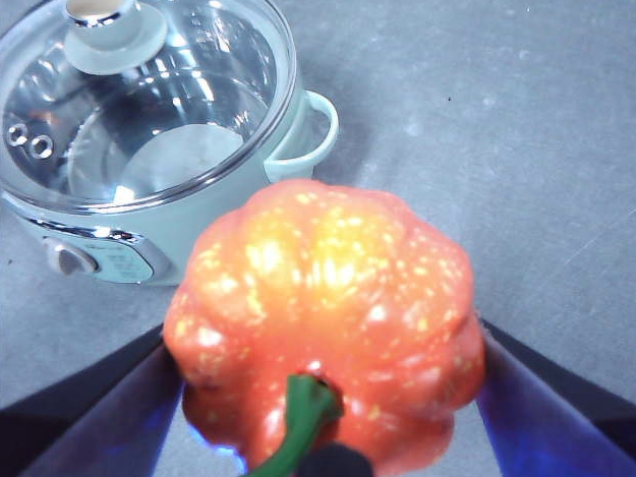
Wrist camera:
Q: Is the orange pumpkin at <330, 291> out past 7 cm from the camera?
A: Yes
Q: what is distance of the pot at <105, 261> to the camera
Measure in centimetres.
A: 33.1 cm
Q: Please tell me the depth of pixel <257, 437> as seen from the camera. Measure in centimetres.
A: 10.3 cm
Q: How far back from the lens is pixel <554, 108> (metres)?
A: 0.483 m
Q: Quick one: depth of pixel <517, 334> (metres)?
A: 0.373 m
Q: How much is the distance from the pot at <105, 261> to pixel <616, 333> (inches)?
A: 15.7 in
